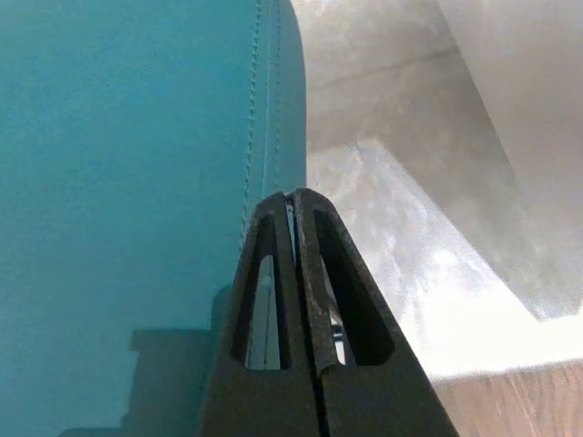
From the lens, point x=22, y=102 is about 21.8 centimeters away.
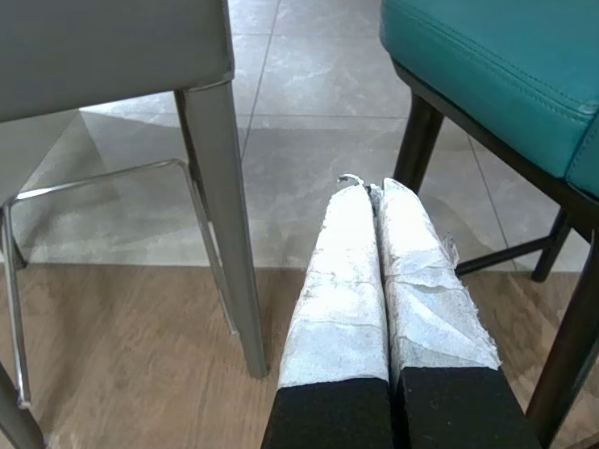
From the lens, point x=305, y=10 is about 208.9 centimeters away.
